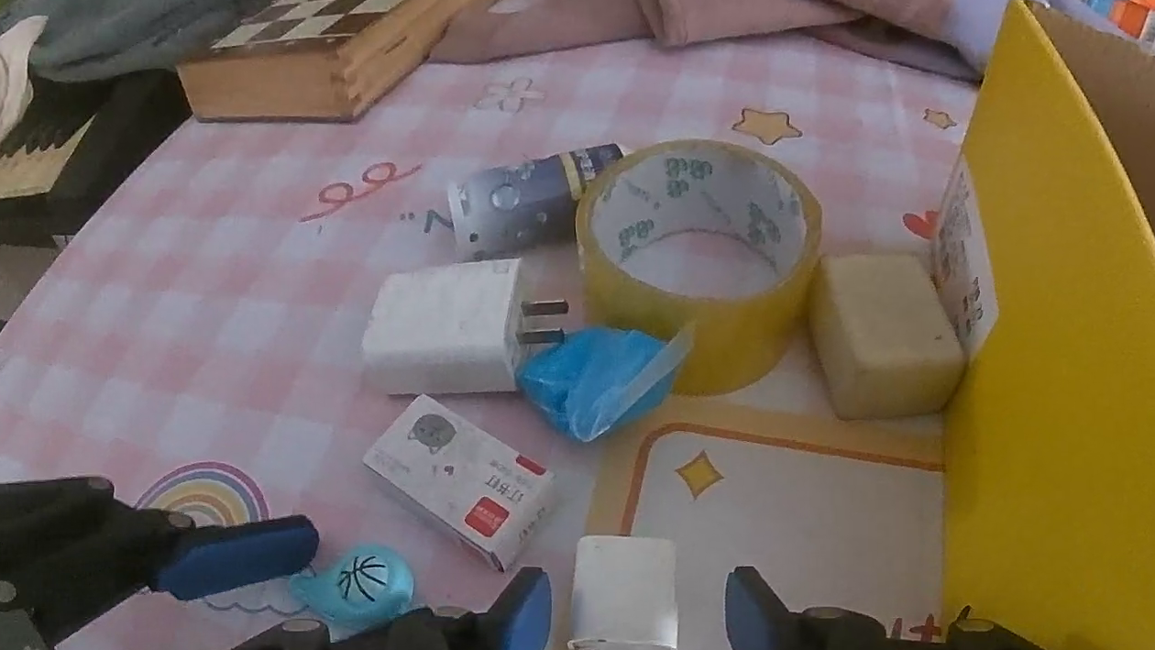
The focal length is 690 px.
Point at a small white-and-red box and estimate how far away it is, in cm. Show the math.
Position in the image: (451, 469)
Edge pixels: (431, 520), (493, 437)
Size in the image = sqrt((493 - 431)^2 + (520 - 437)^2) = 104 px
Real size: about 3.2 cm
Depth = focal length * real size / size in the image = 690 * 3.2 / 104 = 21.2 cm
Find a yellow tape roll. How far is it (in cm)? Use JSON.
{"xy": [715, 189], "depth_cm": 26.2}
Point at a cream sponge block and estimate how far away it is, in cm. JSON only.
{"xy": [884, 337], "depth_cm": 21.0}
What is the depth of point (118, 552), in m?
0.125
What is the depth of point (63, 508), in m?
0.123
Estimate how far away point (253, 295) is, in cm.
26.6
